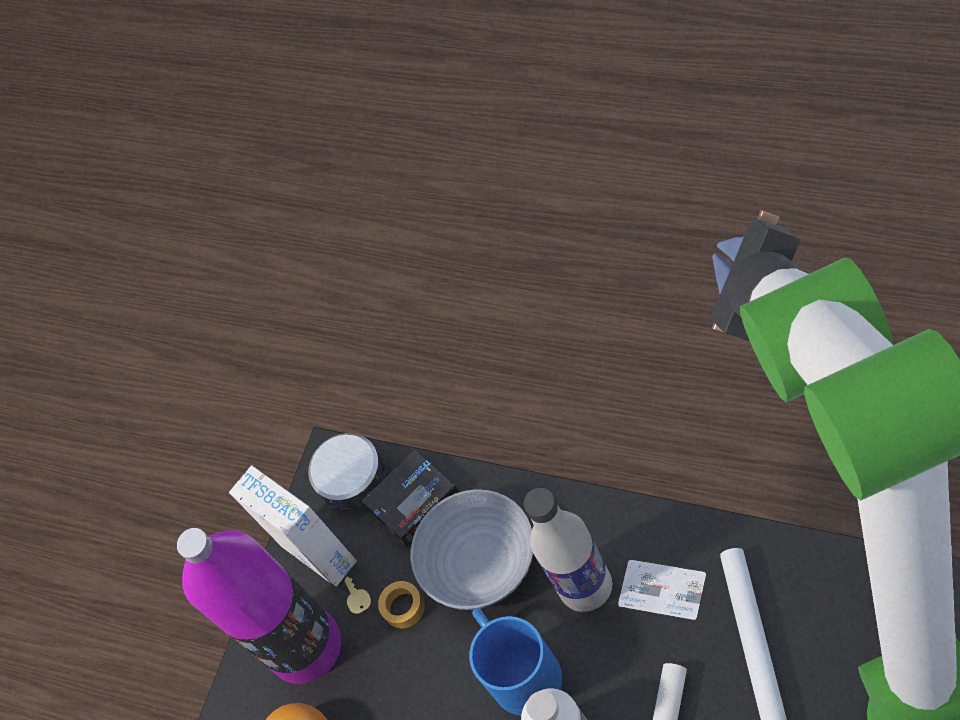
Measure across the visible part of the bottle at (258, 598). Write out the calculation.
Real size ≈ 8.5 cm
Edge pixels: (225, 631), (286, 571)
Apparent size = sqrt((286 - 225)^2 + (631 - 571)^2) = 86 px
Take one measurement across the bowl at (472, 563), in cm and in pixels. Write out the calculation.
Real size ≈ 13.3 cm
Edge pixels: (472, 490), (472, 609)
Apparent size = 609 - 490 = 119 px
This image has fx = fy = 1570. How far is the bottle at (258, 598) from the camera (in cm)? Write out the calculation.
Depth = focal length * real size / apparent size = 1570 * 8.5 / 86 = 155.2 cm
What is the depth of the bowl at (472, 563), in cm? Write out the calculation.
Depth = focal length * real size / apparent size = 1570 * 13.3 / 119 = 175.5 cm
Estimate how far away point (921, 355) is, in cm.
98.1
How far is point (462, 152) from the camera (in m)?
3.206
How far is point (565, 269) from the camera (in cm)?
300.8
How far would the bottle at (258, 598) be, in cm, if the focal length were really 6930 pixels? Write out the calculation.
Depth = focal length * real size / apparent size = 6930 * 8.5 / 86 = 684.9 cm
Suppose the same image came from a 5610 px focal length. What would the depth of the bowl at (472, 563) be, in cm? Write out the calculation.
Depth = focal length * real size / apparent size = 5610 * 13.3 / 119 = 627.0 cm
